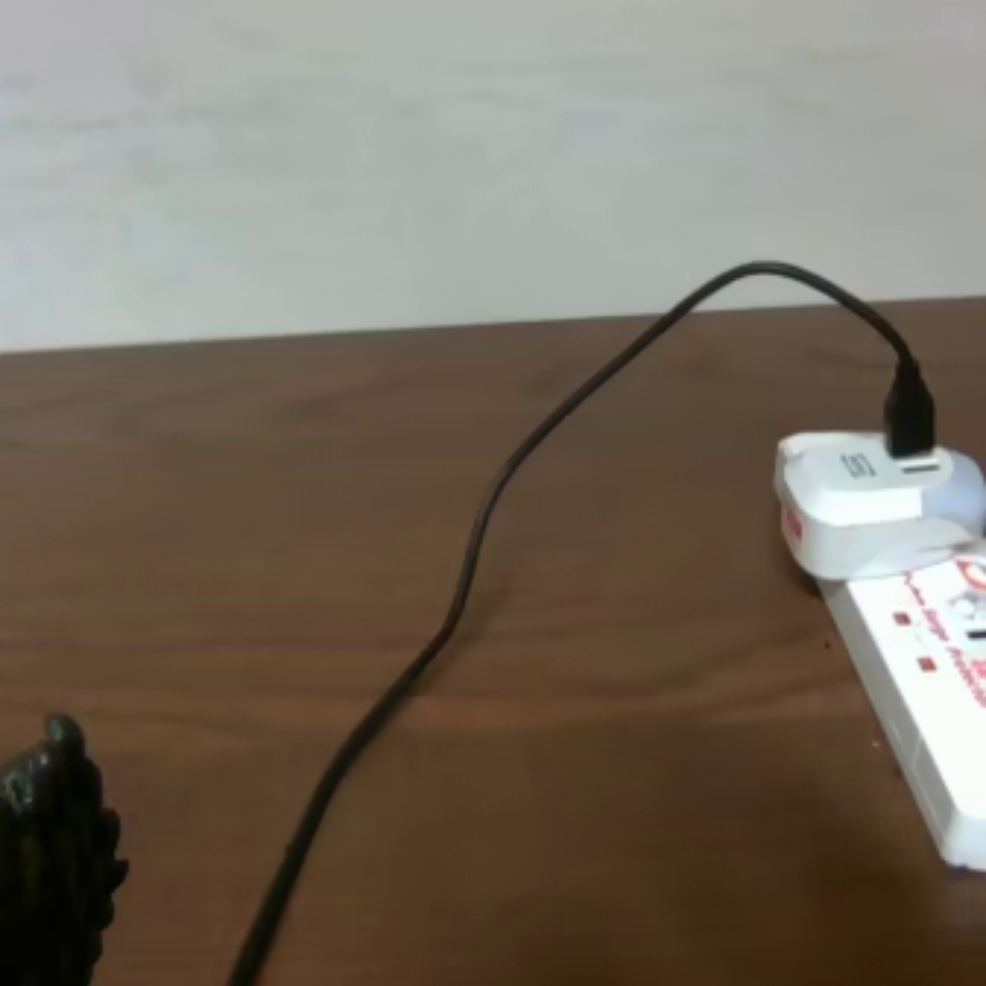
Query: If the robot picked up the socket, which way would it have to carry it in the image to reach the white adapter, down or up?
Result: Up
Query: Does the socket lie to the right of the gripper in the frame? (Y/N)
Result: Y
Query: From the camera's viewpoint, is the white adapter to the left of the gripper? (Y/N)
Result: N
